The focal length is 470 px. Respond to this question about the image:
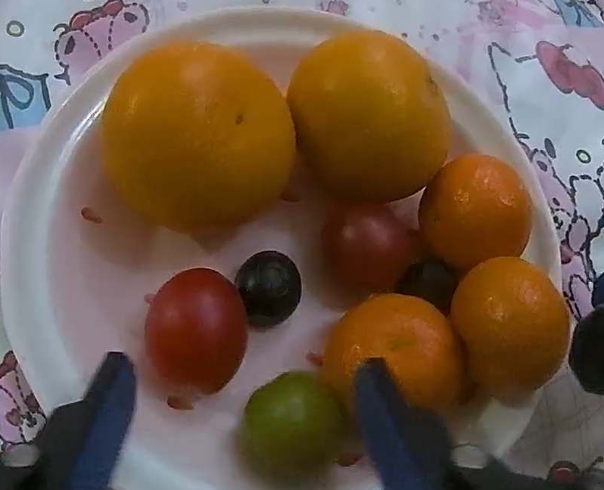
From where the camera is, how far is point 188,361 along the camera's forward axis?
130mm

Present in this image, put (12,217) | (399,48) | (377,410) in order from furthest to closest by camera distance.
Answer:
(399,48)
(12,217)
(377,410)

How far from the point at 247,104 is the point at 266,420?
0.301 feet

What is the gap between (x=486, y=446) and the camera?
0.135m

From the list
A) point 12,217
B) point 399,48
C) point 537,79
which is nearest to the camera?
point 12,217

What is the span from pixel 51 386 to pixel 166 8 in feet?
0.528

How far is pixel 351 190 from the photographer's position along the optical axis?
157mm

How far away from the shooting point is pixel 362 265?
15.3 centimetres

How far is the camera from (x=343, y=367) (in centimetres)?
13.6

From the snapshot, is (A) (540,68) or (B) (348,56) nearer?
(B) (348,56)

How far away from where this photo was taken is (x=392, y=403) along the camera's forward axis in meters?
0.096

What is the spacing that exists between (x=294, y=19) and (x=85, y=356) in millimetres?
152

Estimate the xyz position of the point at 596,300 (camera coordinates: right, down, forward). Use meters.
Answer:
(0.106, 0.019, 0.142)

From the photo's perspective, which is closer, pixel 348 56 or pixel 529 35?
pixel 348 56

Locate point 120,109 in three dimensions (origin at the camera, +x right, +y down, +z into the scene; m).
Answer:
(-0.051, -0.039, 0.123)

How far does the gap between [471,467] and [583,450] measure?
13.7 cm

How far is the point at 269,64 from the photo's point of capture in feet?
0.588

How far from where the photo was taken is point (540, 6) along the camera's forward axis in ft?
0.734

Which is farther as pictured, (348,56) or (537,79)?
(537,79)

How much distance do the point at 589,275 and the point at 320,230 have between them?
12.7 cm

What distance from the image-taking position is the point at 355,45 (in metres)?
0.146

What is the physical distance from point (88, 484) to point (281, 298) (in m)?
0.092

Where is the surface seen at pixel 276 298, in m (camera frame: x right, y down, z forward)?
(-0.008, 0.017, 0.152)
